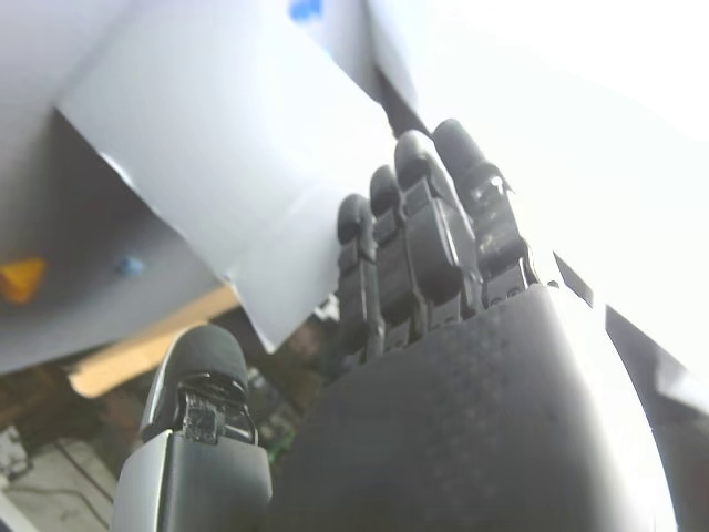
The picture puts the spot at pixel (x=329, y=147) at a depth of 21 cm.
Measured in 3D, the distance from the spot at pixel (x=269, y=87) to the spot at pixel (x=92, y=54) is 12 cm.
From where the picture was taken, the spot at pixel (x=31, y=191) is about 27 cm away.
From the viewpoint of this photo, the spot at pixel (x=110, y=183) is 33 cm away.
The distance from the spot at pixel (x=215, y=54) to the spot at pixel (x=110, y=183) is 18 cm.
In camera coordinates, the spot at pixel (x=10, y=245) has a depth of 29 cm.
The distance from the camera to the spot at pixel (x=269, y=87) comes out to 22 cm.
